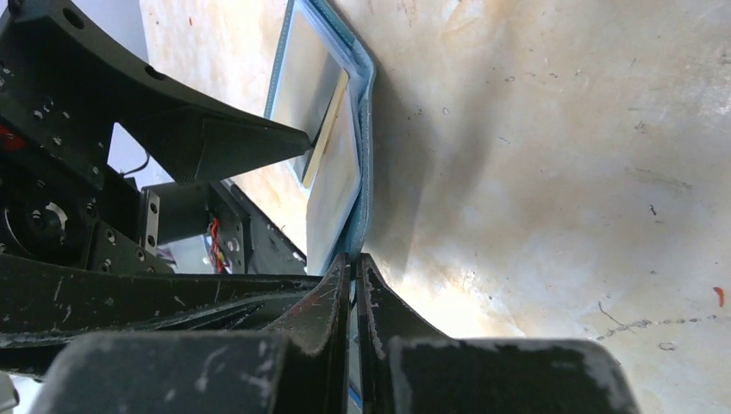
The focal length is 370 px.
what's the gap in depth from point (664, 366) to point (350, 241)
Give it in cm. A rough figure will do. Leave out the unit.
=> 6
Which one is farther, camera-wise: point (344, 124) or point (712, 293)?
=> point (344, 124)
Give the depth of point (192, 106) relative to the camera. Give it in cm. A rough figure will do. Leave out the unit.
=> 17
